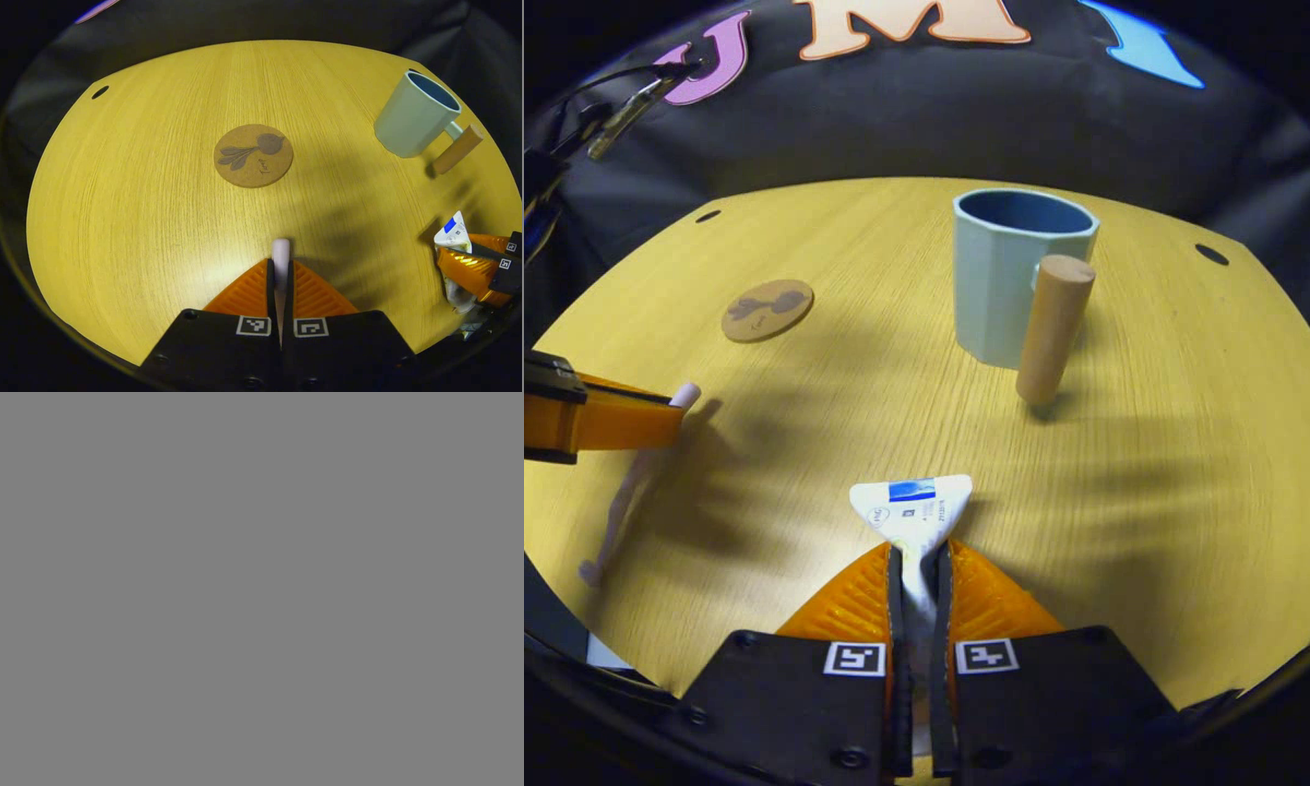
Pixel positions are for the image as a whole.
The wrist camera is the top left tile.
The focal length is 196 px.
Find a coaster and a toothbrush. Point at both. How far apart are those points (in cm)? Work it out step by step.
Coaster: pixel (253, 155), depth ≈ 20.9 cm
Toothbrush: pixel (281, 255), depth ≈ 14.2 cm
Offset across the image ≈ 10.2 cm
Depth offset = 20.9 − 14.2 = 6.7 cm
Total distance = √(offset across the image² + depth offset²) = √(10.2² + 6.7²) = 12.2 cm
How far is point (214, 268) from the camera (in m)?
0.156
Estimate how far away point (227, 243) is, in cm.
16.8
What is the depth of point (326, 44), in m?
0.393
